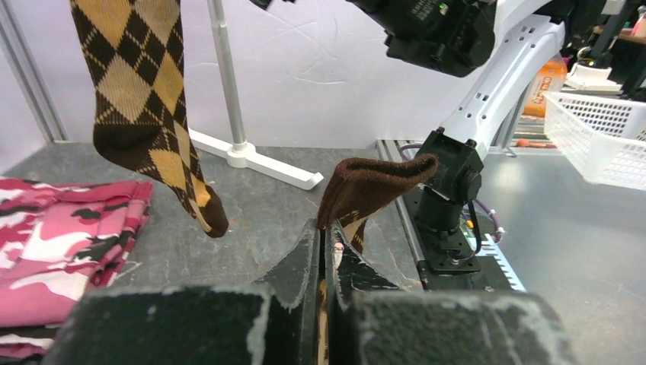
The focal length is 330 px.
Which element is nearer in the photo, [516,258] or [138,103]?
[138,103]

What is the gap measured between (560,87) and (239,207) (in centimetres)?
88.9

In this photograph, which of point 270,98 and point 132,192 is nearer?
point 132,192

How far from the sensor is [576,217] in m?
0.558

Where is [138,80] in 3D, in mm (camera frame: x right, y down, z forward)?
(-153, -83, 263)

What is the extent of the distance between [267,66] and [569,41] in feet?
1.669

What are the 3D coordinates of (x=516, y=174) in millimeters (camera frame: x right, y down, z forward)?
(386, -19, 671)

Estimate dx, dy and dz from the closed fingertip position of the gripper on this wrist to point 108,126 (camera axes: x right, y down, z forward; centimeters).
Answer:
(-17.2, -6.4, 10.8)

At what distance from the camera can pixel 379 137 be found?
77.3cm

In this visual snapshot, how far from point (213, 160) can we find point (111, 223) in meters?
0.250

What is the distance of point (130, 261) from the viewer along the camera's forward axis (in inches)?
17.04

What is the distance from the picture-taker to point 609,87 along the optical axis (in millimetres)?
1109

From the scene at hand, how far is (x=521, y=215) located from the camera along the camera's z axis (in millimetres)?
556

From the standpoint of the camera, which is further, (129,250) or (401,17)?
(129,250)

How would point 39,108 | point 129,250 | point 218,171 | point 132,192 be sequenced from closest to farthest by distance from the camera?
point 129,250, point 132,192, point 218,171, point 39,108

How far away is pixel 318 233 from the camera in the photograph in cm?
12.1

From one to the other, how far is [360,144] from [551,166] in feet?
1.371

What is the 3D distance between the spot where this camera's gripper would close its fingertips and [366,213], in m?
0.020

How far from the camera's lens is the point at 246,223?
511 mm

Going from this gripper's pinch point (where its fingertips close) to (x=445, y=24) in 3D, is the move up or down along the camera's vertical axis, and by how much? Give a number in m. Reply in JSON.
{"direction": "up", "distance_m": 0.150}

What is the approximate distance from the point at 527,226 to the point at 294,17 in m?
0.558

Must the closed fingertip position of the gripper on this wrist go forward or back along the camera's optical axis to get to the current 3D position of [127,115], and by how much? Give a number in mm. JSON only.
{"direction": "forward", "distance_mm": 114}

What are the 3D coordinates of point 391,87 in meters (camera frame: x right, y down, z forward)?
(0.136, -0.209, 0.712)

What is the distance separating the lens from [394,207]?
1.842ft

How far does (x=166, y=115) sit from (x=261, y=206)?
10.90 inches

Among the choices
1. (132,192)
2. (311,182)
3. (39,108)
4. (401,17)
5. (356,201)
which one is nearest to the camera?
(356,201)

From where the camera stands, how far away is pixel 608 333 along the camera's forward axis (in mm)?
376
